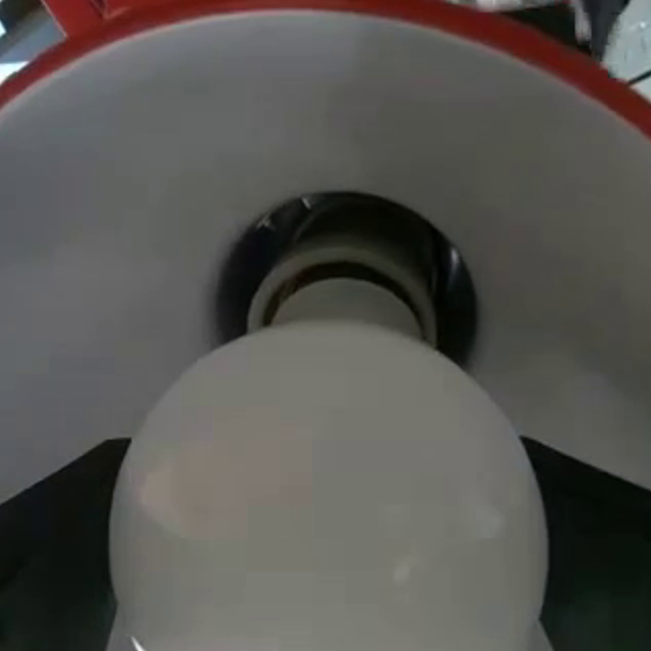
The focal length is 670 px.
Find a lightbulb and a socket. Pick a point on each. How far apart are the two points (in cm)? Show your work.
Lightbulb: pixel (329, 518), depth ~ 7.6 cm
Socket: pixel (343, 251), depth ~ 10.7 cm
Gap across the image ~ 3.6 cm
Depth gap = 10.7 - 7.6 = 3.1 cm
Total distance = sqrt(gap across the image**2 + depth gap**2) = sqrt(3.6**2 + 3.1**2) = 4.8 cm
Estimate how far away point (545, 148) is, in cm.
8.9
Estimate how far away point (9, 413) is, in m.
0.122
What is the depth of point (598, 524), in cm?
7.8
